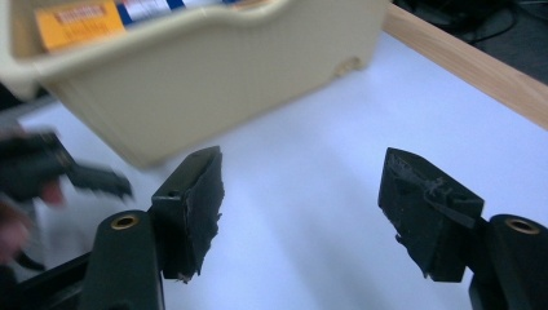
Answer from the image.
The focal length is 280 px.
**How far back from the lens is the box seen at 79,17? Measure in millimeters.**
Roughly 255 millimeters

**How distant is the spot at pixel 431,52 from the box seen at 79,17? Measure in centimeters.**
Roughly 43.0 centimeters

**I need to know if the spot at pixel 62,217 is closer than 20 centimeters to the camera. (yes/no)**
No

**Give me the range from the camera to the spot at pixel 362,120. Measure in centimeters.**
Roughly 33.4 centimeters

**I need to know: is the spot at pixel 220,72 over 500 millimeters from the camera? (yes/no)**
No

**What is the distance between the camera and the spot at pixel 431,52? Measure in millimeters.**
Roughly 402 millimeters

